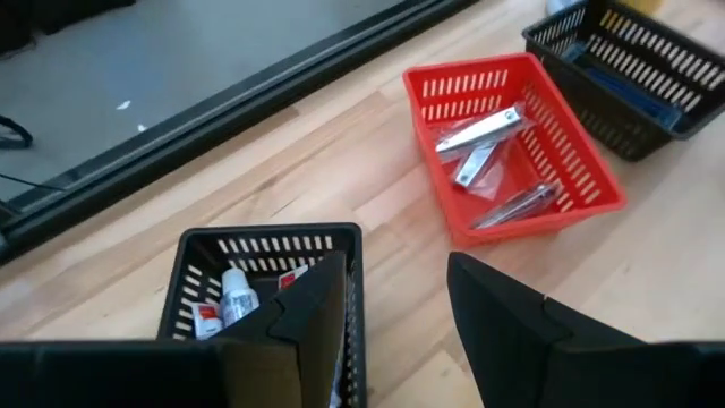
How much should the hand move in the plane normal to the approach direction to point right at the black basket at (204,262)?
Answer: Left by 4.5 inches, down by 2.3 inches.
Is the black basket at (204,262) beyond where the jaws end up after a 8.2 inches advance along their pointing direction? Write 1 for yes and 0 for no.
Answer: 0
